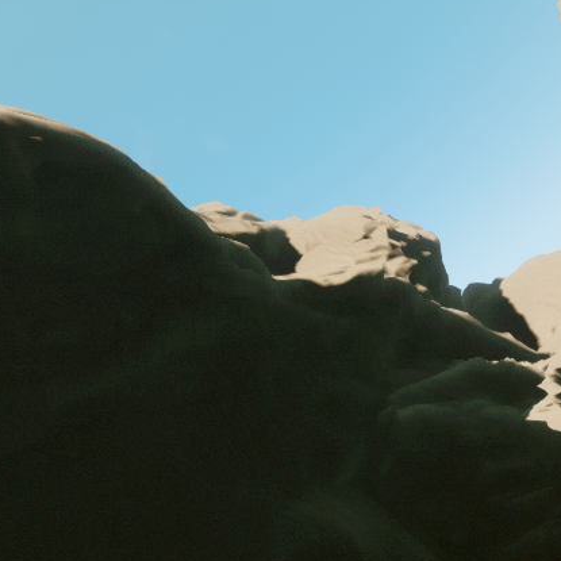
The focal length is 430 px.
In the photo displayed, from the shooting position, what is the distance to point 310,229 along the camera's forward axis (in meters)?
63.7

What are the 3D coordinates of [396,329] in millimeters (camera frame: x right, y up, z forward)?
(10822, -4533, 40497)

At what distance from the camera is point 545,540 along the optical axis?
22.9m

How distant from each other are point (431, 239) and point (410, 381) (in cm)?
4095

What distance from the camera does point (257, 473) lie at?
19.8 meters

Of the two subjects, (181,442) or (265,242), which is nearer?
(181,442)

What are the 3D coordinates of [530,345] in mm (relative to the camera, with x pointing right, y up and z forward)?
(28564, -7414, 49957)

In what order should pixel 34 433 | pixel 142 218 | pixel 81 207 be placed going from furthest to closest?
1. pixel 142 218
2. pixel 81 207
3. pixel 34 433

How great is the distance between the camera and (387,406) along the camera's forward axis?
87.5ft

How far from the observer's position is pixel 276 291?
30369 millimetres

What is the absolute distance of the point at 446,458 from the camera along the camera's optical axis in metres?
21.6

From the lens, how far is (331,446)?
74.5 feet

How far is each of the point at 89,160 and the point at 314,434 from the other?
20.2 m

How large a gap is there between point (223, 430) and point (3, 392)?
9594 mm

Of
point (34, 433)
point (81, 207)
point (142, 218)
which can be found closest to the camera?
point (34, 433)

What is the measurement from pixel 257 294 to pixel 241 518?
47.8 ft

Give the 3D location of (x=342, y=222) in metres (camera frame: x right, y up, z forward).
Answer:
(8.81, 8.26, 61.72)

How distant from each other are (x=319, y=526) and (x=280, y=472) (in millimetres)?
4266

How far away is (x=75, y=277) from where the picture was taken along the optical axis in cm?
2080

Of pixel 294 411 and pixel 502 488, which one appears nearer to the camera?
pixel 502 488

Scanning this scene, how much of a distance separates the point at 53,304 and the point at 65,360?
112 inches

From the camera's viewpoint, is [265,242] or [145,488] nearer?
[145,488]

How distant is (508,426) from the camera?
20.9m
